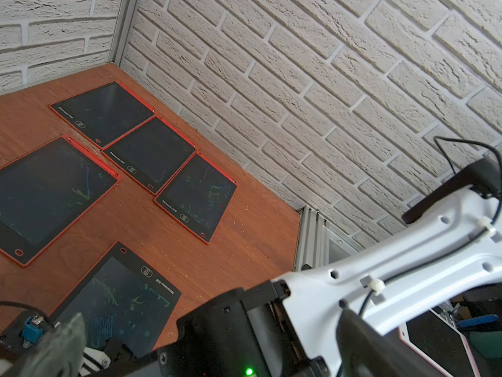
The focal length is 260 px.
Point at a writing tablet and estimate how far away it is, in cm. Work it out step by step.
Position in the image: (19, 206)
Edges: (6, 164), (65, 229)
Apparent size = √((65 − 6)² + (229 − 164)²) = 88 px
Real size ≈ 14.5 cm
Depth = focal length × real size ÷ apparent size = 260 × 14.5 ÷ 88 = 42.8 cm
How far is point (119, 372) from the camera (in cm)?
15.1
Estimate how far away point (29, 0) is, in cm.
46.9
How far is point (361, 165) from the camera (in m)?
0.65
